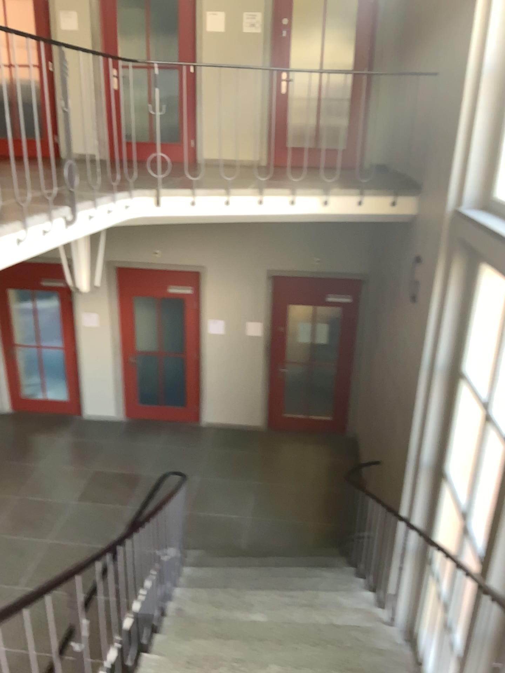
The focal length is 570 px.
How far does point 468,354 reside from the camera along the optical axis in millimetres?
3980

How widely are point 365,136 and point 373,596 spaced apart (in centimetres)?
369

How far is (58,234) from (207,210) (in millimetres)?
1463

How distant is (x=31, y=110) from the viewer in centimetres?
285

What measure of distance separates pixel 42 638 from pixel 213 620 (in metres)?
2.17

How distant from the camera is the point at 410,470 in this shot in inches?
185

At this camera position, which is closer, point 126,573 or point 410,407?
point 126,573

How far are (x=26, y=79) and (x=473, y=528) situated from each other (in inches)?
138

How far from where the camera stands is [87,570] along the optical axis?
2.36 m

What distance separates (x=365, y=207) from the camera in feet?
15.6

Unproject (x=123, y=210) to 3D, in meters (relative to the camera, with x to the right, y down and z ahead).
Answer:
(-0.95, -0.91, 4.16)

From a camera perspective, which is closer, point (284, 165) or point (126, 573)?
point (126, 573)

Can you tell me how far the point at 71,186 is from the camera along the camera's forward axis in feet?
11.6

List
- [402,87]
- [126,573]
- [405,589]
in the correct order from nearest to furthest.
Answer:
[126,573] → [405,589] → [402,87]

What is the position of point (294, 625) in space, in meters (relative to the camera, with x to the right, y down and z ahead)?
(0.28, 1.96, 3.81)

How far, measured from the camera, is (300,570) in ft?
16.0

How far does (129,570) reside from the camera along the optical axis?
117 inches

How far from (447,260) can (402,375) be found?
1.23 m

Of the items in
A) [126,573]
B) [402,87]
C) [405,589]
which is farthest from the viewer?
[402,87]

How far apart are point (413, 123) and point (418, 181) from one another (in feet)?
1.49

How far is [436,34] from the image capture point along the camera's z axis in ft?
13.9

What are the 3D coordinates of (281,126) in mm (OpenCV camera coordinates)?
(223, -1670, 4547)
